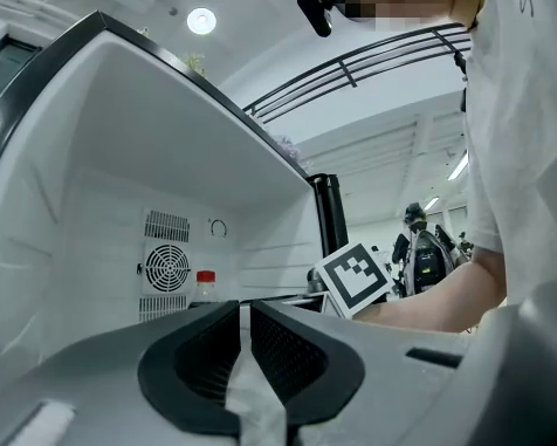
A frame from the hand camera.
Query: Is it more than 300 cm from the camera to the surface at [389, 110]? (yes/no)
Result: no
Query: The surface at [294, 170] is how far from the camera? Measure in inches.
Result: 11.4 in
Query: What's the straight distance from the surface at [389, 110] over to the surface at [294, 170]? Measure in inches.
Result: 85.1 in
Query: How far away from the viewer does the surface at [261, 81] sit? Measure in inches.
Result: 96.1 in
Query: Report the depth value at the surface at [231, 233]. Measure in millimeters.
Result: 428 mm
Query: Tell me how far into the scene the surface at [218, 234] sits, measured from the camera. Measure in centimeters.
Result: 39.2 cm
